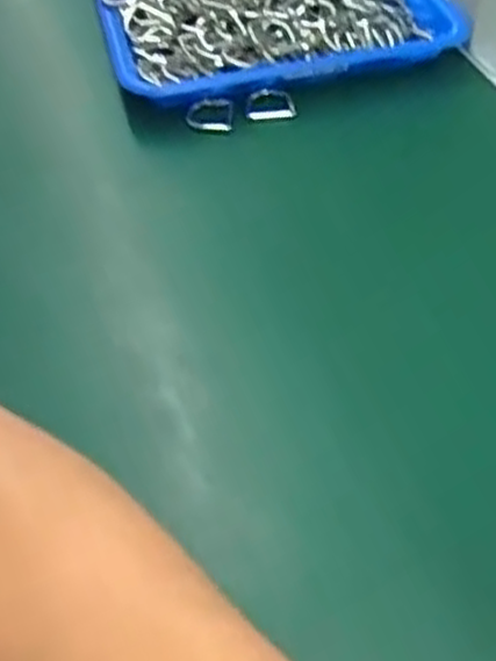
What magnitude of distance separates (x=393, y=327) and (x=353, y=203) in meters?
0.109

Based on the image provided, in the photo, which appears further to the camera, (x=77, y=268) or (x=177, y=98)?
(x=77, y=268)

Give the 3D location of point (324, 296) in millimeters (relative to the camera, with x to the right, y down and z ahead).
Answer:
(58, -26, 635)

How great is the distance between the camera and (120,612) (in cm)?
26.8

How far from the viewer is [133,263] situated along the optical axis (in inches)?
23.72

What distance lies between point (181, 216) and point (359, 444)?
0.242 metres

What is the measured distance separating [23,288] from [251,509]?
248 mm

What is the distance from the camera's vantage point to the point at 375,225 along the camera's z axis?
611mm

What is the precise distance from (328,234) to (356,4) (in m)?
0.170

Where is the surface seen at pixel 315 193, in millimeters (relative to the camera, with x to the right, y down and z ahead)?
(48, -98, 593)

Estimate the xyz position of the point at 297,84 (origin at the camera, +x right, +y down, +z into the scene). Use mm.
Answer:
(33, -168, 555)

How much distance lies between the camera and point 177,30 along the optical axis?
22.95 inches

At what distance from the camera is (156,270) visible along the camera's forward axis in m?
0.603

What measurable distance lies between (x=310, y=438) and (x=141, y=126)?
0.917 feet

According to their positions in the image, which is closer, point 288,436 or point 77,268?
point 77,268

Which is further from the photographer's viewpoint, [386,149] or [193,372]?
[193,372]

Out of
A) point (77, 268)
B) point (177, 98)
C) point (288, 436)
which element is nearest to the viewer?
point (177, 98)

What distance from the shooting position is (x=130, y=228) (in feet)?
1.960

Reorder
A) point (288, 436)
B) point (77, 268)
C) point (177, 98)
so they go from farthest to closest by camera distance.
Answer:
1. point (288, 436)
2. point (77, 268)
3. point (177, 98)

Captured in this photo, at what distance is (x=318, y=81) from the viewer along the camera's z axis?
558 millimetres

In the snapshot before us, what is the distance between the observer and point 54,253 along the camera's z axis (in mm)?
624

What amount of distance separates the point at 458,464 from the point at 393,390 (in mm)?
85

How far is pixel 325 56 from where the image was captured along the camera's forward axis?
555 millimetres
